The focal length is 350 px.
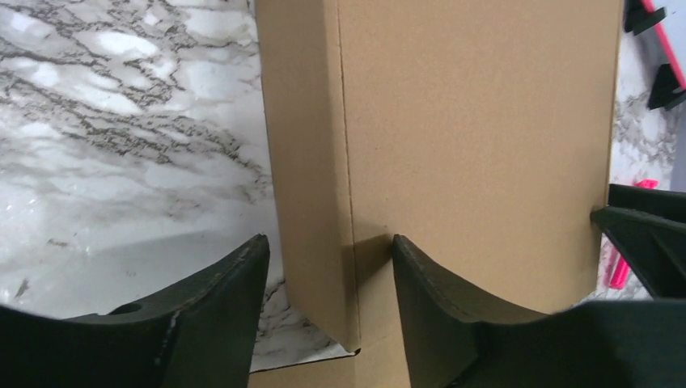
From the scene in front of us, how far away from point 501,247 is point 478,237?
0.082 feet

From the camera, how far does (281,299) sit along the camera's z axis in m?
0.194

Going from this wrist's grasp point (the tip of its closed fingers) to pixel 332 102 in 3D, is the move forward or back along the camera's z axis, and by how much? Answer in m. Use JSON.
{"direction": "back", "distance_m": 0.019}

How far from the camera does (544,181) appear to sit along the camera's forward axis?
8.68 inches

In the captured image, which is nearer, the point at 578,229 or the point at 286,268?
the point at 286,268

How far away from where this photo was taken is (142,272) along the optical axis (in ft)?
0.501

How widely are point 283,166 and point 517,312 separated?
124mm

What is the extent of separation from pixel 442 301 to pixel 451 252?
0.103 m

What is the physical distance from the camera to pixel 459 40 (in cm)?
16.0

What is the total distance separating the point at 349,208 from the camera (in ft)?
0.454

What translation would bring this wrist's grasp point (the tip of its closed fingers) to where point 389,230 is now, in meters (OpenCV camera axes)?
(0.026, -0.005, 0.002)

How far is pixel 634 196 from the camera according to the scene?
0.958 ft

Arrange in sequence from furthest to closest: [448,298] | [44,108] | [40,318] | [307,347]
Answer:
[307,347], [44,108], [448,298], [40,318]

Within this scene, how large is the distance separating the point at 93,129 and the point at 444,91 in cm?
14.7

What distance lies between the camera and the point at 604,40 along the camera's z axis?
0.795 feet

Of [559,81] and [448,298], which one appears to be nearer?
[448,298]

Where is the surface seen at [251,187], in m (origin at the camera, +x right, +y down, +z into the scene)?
(-0.047, -0.006, 0.176)

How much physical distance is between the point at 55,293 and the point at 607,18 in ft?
1.155

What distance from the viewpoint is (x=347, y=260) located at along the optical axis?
0.142 meters

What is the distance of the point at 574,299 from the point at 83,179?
1.057ft

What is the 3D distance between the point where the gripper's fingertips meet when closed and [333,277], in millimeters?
15

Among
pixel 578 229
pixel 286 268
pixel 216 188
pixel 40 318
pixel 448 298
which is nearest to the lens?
pixel 40 318

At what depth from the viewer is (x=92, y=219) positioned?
0.140 m

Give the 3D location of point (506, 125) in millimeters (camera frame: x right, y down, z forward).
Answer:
(87, -39, 189)

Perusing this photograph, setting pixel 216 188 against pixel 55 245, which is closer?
pixel 55 245

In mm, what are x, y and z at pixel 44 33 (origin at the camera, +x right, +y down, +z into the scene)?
(-108, -59, 125)

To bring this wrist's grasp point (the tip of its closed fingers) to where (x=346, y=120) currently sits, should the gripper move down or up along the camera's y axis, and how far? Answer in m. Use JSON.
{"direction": "up", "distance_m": 0.048}
